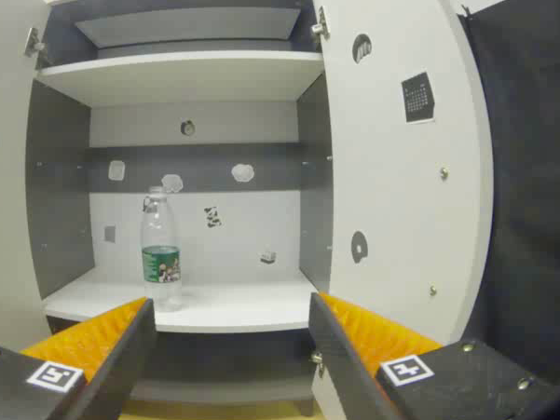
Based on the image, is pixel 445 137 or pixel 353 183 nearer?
pixel 445 137

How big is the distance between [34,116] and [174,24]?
37.3 cm

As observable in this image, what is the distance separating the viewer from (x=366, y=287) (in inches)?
12.69

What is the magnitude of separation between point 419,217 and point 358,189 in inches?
4.89

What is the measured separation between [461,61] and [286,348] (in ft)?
2.253

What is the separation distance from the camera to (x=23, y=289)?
0.306 metres

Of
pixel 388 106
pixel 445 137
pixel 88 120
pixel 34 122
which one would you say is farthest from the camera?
pixel 88 120

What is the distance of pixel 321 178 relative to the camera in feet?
1.741

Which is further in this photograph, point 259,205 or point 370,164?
point 259,205

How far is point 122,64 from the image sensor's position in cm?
35.1

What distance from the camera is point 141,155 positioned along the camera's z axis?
59.8cm

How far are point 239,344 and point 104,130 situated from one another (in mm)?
657

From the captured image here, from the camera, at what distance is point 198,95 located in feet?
1.869

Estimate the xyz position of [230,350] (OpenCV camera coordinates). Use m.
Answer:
(-0.099, 0.376, 0.618)

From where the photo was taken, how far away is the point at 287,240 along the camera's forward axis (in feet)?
2.245

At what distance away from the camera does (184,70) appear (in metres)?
0.415

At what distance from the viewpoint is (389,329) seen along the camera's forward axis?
0.113 m

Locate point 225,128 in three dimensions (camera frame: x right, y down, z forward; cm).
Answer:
(-11.9, -20.6, 63.8)

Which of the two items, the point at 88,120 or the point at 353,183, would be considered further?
the point at 88,120

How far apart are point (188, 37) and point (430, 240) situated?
68.0 centimetres

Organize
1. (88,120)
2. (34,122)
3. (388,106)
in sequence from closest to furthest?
(388,106)
(34,122)
(88,120)

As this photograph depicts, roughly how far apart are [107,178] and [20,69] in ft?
1.170

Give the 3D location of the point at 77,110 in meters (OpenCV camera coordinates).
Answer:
(-0.429, -0.236, 0.495)
